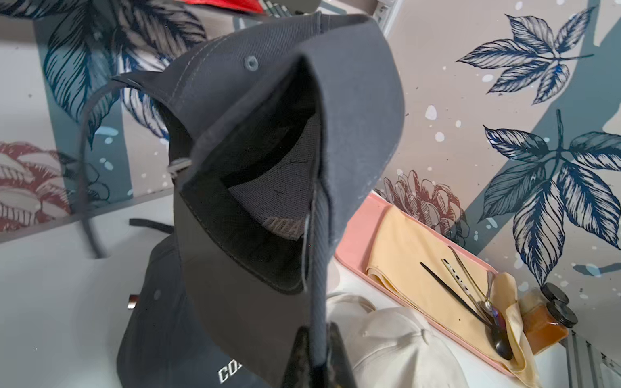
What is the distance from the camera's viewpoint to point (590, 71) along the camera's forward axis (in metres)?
0.49

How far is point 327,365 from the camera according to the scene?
0.251 ft

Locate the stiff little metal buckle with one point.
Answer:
(178, 167)

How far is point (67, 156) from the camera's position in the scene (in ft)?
1.30

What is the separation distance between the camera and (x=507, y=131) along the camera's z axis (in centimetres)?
59.9

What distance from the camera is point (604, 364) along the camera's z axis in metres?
0.58

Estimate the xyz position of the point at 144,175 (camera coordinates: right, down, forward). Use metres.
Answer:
(-0.303, -0.032, 0.498)

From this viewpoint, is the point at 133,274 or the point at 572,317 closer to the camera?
the point at 133,274

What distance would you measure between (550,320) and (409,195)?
391 mm

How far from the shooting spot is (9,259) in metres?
0.34

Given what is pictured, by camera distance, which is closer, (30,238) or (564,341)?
(30,238)

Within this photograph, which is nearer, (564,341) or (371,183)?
(371,183)

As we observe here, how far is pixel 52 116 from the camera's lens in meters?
0.36

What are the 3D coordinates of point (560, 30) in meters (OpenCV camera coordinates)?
(0.478, -0.293, 0.502)

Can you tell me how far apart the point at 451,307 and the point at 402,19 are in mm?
634

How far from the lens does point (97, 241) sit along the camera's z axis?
393mm

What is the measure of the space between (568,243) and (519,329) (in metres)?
0.24

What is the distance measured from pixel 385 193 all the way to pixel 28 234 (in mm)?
768
